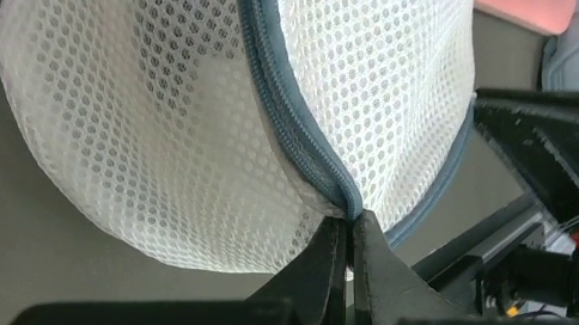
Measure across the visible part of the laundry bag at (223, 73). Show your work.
True size ≈ 18.2 cm
Edge pixels: (0, 73), (473, 73)
Apparent size = 473 - 0 = 473 px
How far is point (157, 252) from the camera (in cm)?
18.2
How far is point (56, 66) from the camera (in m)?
0.156
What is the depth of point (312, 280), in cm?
8.9
